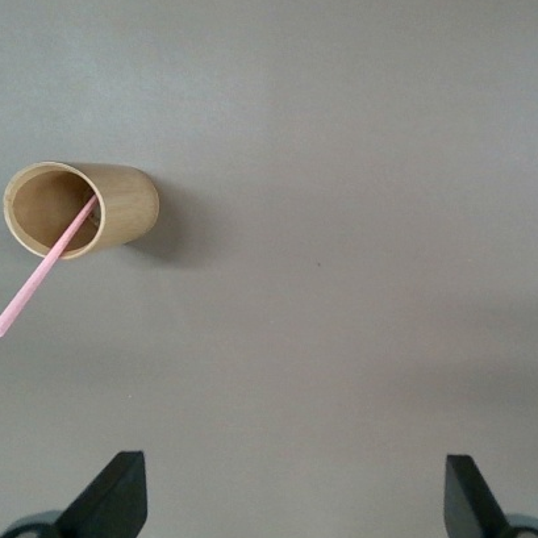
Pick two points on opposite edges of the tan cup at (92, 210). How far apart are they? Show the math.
True span ≈ 13.8 cm
Endpoints: (4, 210), (158, 210)
Apparent span = 158 − 4 = 154 px
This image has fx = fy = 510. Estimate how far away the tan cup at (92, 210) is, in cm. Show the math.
Depth = focal length × true span ÷ apparent span = 510 × 13.8 ÷ 154 = 45.7 cm
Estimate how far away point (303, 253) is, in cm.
53.7
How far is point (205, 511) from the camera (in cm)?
60.3
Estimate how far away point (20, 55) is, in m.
0.50
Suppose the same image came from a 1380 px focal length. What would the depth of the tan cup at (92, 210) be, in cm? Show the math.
Depth = focal length × true span ÷ apparent span = 1380 × 13.8 ÷ 154 = 123.7 cm
